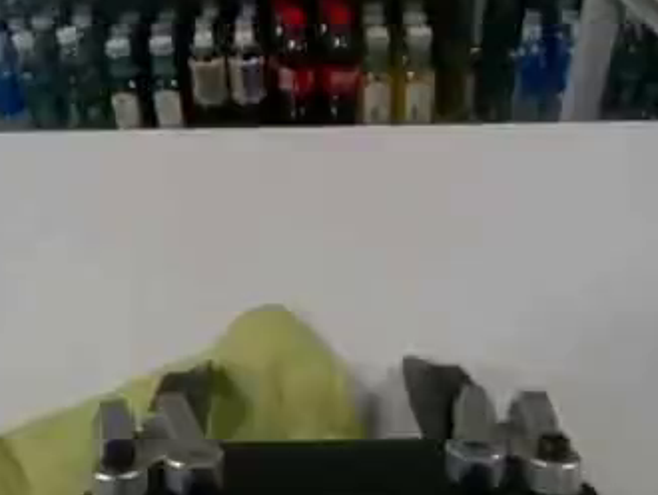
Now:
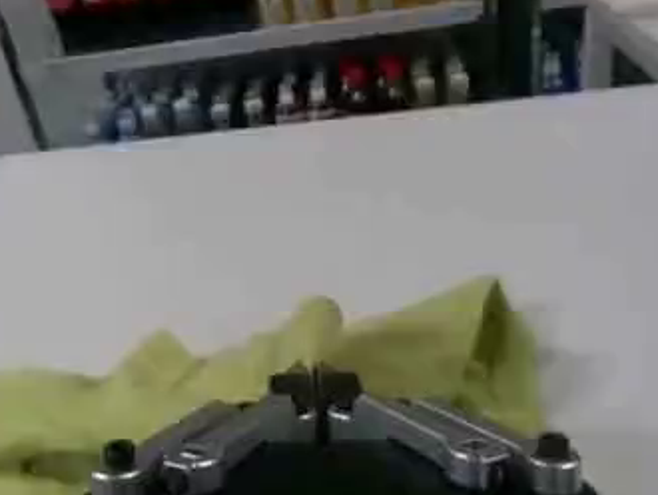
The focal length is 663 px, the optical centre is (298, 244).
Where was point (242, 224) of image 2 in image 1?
[49, 384]
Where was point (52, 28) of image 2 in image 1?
out of view
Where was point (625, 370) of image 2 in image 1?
out of view
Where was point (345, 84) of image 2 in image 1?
[279, 27]
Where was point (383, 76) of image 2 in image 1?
[327, 21]
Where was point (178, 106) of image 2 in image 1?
[64, 36]
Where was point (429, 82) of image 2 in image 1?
[383, 35]
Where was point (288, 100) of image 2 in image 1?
[205, 42]
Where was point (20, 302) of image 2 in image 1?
out of view
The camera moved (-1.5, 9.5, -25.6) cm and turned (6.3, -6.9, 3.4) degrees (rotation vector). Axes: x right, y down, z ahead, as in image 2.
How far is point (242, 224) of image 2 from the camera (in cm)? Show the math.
Same point in image 1: (49, 384)
Lens distortion: small
With the camera's turn undone = (49, 384) rotated by (-6.3, 6.9, -3.4) degrees = (141, 468)
Shift in y = 468 - 224 = 244 px
Pixels from centre = 468 - 244 = 224 px
Depth = (focal length * move down - pixels from centre * move ahead) / shift = (663 * 9.5 - 224 * (-25.6)) / 244 = (6298.5 - (-5734.4)) / 244 = 12032.9 / 244 = 49.3 cm
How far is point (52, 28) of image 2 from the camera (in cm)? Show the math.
Same point in image 1: out of view, so can't triangulate
Estimated depth ≈ 139.4 cm
